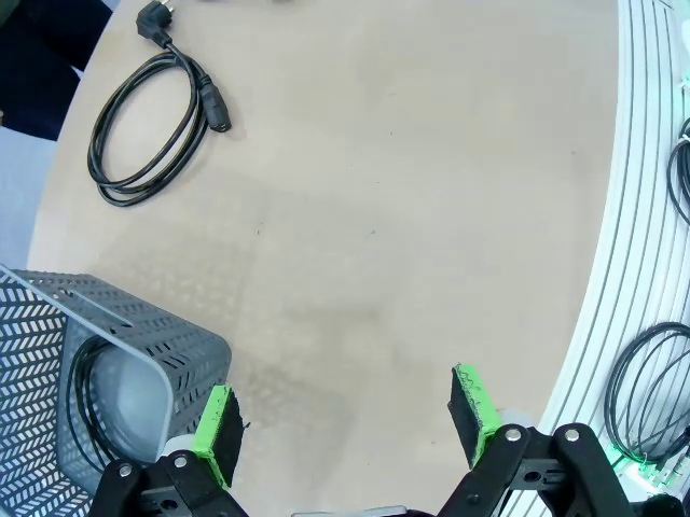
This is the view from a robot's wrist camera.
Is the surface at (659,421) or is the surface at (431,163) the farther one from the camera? The surface at (659,421).
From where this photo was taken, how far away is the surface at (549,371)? 0.318 m.
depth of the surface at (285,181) 0.339 m.
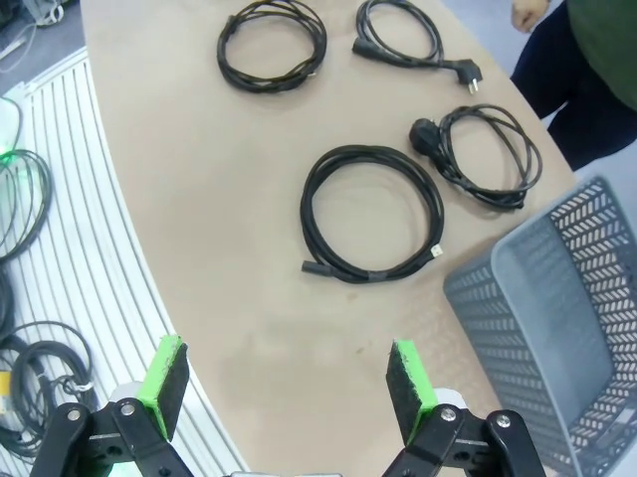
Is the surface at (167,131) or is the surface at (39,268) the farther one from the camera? The surface at (39,268).
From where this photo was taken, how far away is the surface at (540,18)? 0.651 m.
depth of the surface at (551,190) 0.446 m.
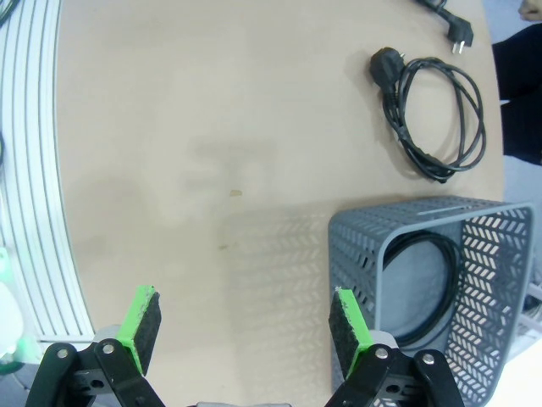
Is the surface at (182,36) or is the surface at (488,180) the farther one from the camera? The surface at (488,180).
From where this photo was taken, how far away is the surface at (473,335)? 0.348 m.
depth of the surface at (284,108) 0.306 m.
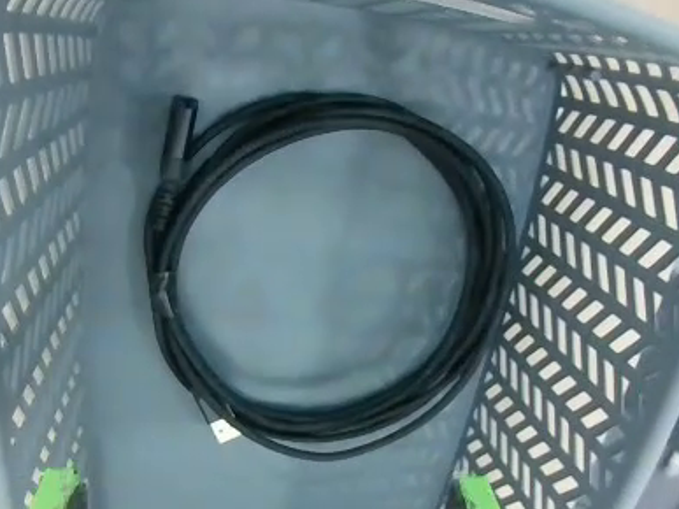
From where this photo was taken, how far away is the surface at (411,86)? 0.263 m.
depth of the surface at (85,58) 0.217 m.
